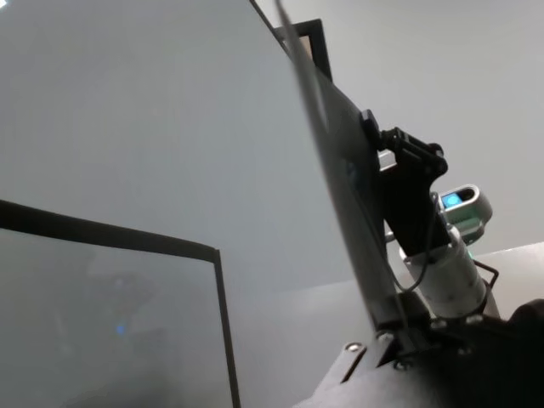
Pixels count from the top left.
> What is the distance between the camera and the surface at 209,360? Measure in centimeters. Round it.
43 cm.
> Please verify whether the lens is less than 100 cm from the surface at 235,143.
Yep.
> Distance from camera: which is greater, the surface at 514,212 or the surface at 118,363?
The surface at 514,212.
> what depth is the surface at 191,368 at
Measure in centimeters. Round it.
40 cm.
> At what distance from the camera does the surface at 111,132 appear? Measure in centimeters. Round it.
37 cm.
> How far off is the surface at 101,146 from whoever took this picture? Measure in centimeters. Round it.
36 cm.
